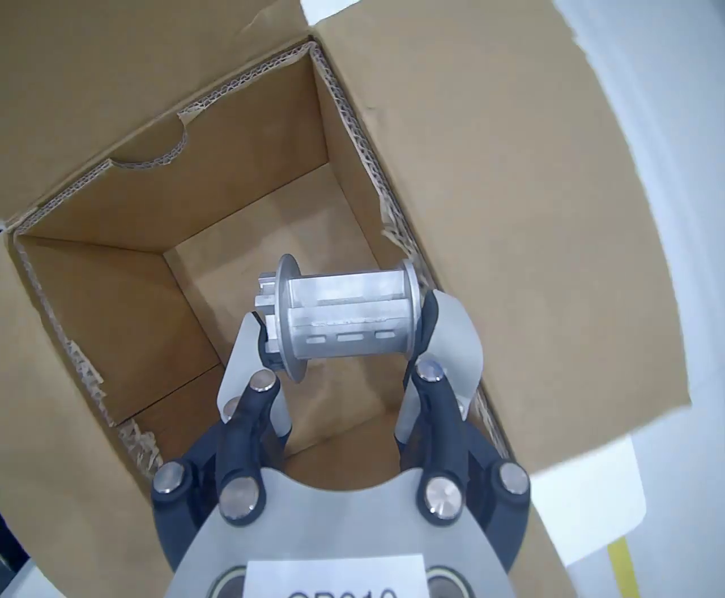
Depth comparison of the point at <550, 166> and the point at <323, 108>: the farther is the point at <323, 108>.
The camera sees the small metal spool at <345, 324> at a depth of 4.1 inches.
distance from the small metal spool at <345, 324> to the point at <604, 252> is roughly 6.2 inches
Seen from the camera, the point at <604, 252> lies at a depth of 5.8 inches.
Comparing the point at <259, 269> and the point at <272, 415>, the smaller distance from the camera belongs to the point at <272, 415>.
The camera sees the point at <402, 86> at a depth of 5.7 inches.
The camera is separated from the point at <226, 337> by 12.4 inches.
The point at <226, 337> and the point at <272, 415> sit about 10.2 inches from each other.
